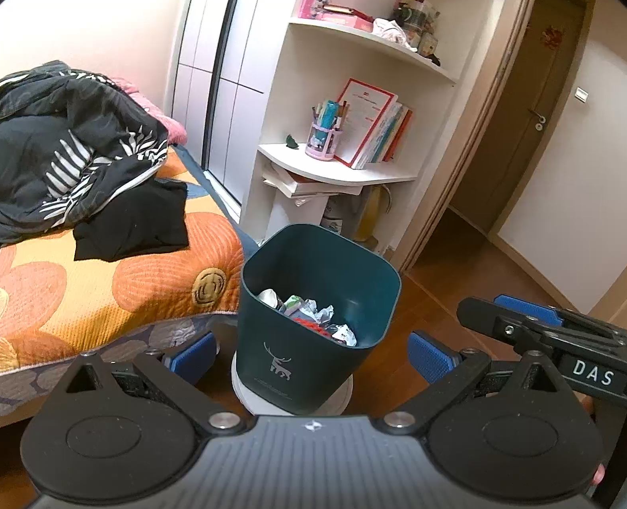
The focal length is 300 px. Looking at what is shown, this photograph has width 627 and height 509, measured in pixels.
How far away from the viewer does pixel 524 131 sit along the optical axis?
153.6 cm

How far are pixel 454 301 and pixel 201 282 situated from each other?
1148 millimetres

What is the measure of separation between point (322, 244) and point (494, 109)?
0.896m

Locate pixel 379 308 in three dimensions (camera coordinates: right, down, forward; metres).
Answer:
(0.122, 0.099, 0.536)

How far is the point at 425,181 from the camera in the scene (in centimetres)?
108.0

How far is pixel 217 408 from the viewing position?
0.198 feet

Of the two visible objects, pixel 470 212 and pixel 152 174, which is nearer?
pixel 152 174

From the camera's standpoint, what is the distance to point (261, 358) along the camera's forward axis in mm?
458

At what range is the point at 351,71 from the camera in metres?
0.893

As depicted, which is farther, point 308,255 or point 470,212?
point 470,212

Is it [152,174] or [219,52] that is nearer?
[152,174]

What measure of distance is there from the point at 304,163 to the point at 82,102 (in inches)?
25.07

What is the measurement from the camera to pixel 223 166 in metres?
1.238

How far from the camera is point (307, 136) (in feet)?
3.202

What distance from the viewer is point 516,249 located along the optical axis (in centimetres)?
181.2

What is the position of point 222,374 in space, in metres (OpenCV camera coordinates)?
(-0.250, 0.328, 0.742)

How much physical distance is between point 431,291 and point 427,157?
23.31 inches
